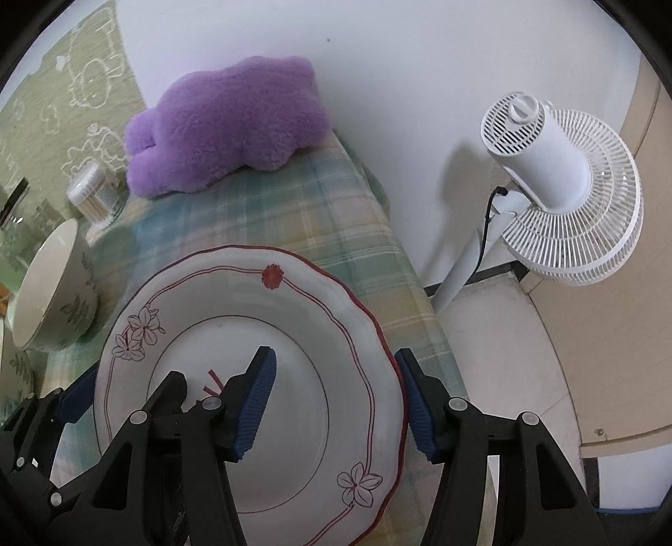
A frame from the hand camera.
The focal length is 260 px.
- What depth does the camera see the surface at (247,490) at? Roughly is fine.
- Around 0.10 metres
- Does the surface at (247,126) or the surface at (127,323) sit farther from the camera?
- The surface at (247,126)
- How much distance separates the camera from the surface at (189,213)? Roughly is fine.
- Around 0.21 metres
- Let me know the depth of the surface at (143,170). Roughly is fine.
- Around 0.19 metres
